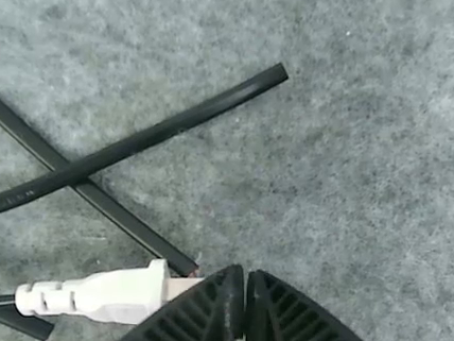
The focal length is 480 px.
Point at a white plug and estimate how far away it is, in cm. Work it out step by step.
Position in the image: (92, 295)
Opposite edges: (103, 272), (112, 322)
Size in the image = sqrt((112 - 103)^2 + (322 - 272)^2) = 51 px
Actual size: about 1.3 cm
Distance from the camera = focal length * actual size / size in the image = 480 * 1.3 / 51 = 12.2 cm
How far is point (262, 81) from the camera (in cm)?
14.2
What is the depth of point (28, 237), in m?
0.140
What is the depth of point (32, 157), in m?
0.140
